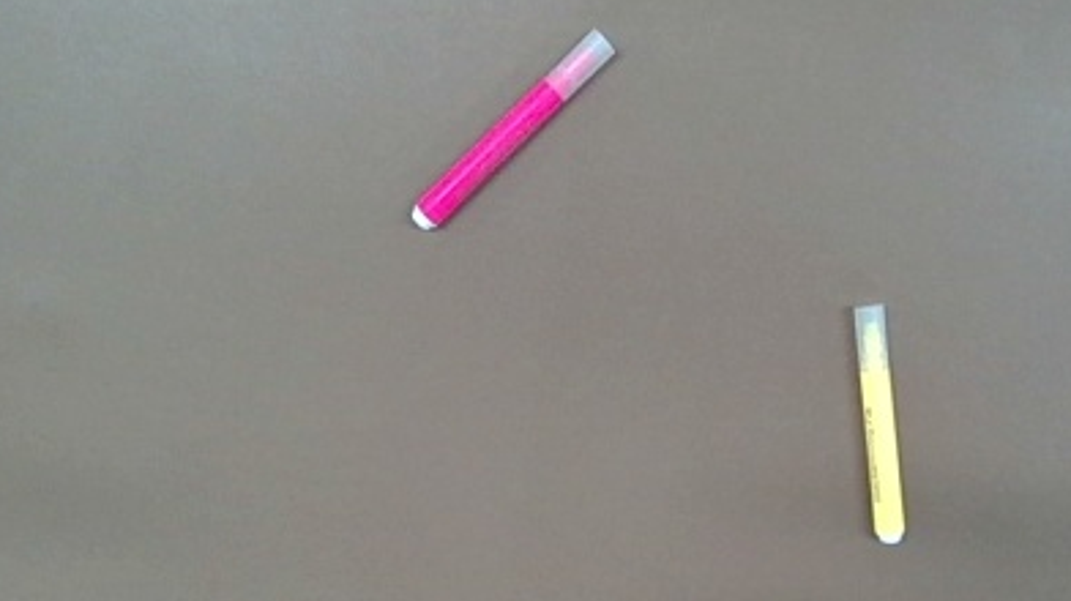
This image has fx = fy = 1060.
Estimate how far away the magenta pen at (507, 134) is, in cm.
53.8
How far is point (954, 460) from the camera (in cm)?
58.4
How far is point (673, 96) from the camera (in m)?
0.544
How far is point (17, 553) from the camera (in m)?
0.607
